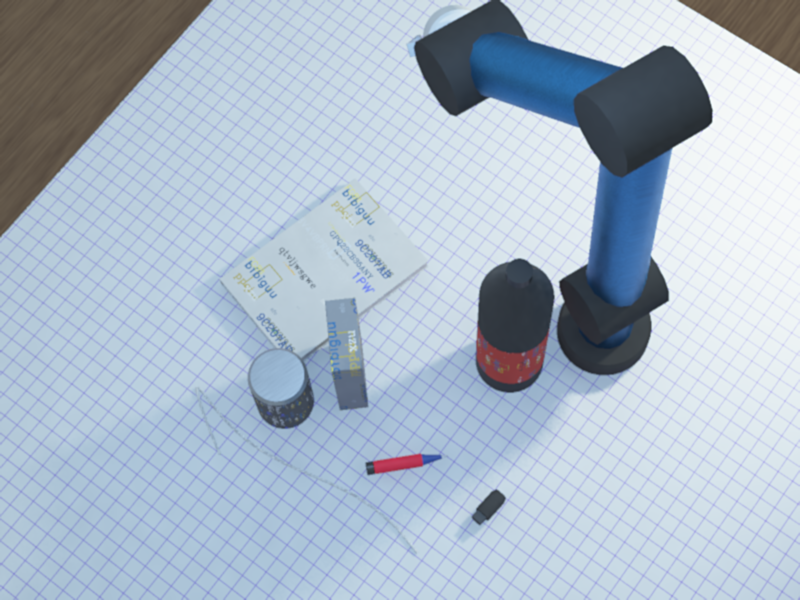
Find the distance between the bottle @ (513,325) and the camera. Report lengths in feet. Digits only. 5.9
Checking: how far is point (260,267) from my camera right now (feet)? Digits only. 6.8
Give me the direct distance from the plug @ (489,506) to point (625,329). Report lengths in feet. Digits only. 0.9
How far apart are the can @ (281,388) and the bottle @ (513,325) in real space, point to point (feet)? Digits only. 1.0
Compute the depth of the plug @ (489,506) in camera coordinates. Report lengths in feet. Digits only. 6.4
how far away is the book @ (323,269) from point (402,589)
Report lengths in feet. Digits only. 1.4
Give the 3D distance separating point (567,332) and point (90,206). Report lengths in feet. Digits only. 2.2
